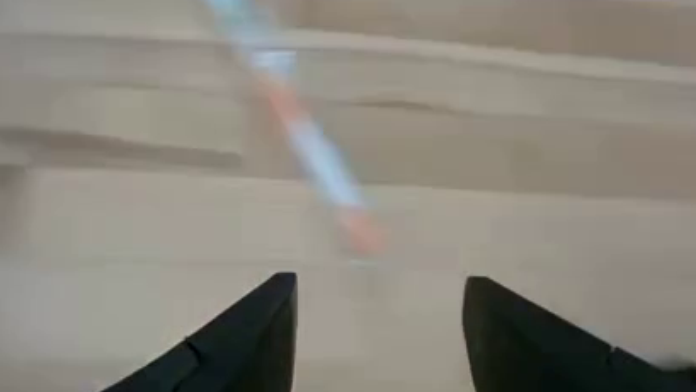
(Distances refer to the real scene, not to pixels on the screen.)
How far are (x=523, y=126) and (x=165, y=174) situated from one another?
8.30 inches

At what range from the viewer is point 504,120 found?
337 mm

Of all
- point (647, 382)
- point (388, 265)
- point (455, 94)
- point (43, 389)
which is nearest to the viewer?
point (647, 382)

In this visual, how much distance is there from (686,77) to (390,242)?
0.239 metres

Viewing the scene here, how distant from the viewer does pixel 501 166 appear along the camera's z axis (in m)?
0.328

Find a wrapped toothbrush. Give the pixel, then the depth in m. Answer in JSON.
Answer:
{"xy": [290, 120], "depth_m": 0.311}

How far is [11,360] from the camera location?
0.819 feet

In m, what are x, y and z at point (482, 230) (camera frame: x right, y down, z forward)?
(0.075, 0.020, 0.314)

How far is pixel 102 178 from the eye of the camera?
282mm

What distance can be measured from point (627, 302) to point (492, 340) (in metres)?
0.267

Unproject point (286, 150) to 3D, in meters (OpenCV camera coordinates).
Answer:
(-0.034, -0.025, 0.305)

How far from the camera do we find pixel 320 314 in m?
0.283

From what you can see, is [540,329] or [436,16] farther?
[436,16]

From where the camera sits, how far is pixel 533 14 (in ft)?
1.196

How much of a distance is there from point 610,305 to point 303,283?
6.88 inches

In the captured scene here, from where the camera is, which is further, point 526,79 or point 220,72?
point 526,79

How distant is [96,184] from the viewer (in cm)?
28.0

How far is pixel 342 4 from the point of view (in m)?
0.339
